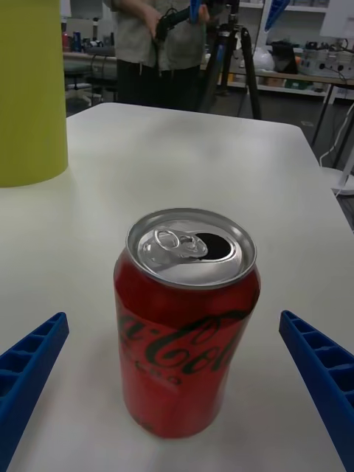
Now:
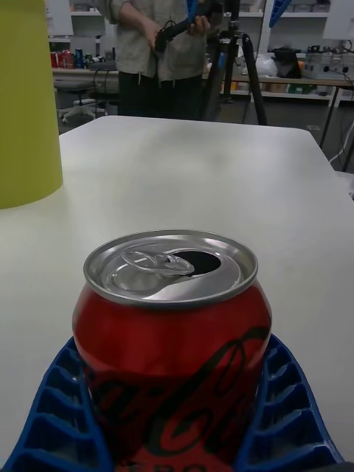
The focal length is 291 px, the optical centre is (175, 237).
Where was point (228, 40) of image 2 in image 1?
[228, 33]
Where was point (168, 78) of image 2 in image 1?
[167, 68]
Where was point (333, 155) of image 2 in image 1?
[324, 151]
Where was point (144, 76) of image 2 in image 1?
[145, 66]
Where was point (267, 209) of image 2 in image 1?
[256, 196]
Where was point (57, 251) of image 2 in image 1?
[68, 225]
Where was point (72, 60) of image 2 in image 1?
[69, 42]
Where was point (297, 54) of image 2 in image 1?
[295, 49]
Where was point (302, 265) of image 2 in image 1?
[282, 244]
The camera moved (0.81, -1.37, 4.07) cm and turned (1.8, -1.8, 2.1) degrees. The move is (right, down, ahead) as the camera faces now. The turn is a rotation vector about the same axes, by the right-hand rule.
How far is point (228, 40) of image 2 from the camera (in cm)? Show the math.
Match in image 1: (228, 33)
Lens distortion: small
Corrected for the turn = (228, 33) rotated by (-1.8, 1.8, -2.1) degrees = (229, 43)
Shift in y = 43 − 40 = 3 px, too small to triangulate
Depth ≈ 113.4 cm
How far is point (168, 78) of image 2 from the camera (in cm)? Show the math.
Match in image 1: (167, 68)
Lens distortion: small
Corrected for the turn = (167, 68) rotated by (-1.8, 1.8, -2.1) degrees = (170, 80)
Shift in x = 170 − 168 = 2 px, too small to triangulate
Depth ≈ 135.1 cm
